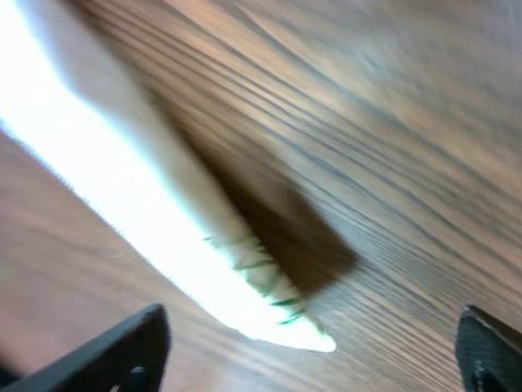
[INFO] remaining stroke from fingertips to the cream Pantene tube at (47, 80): 0.07 m.
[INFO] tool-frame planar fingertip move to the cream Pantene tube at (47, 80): 0.11 m to the left, then 0.05 m up.
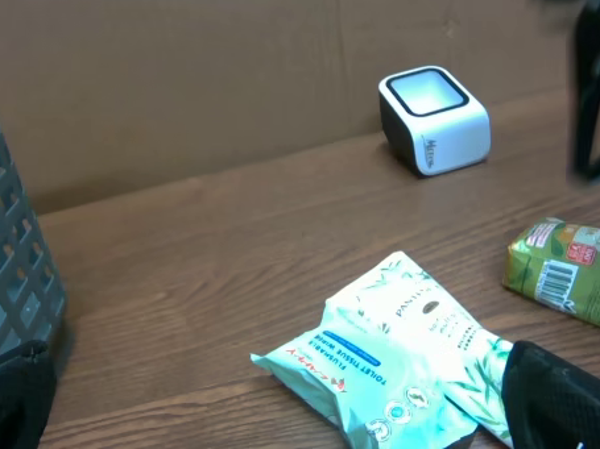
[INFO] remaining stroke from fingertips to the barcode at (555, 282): 0.16 m.
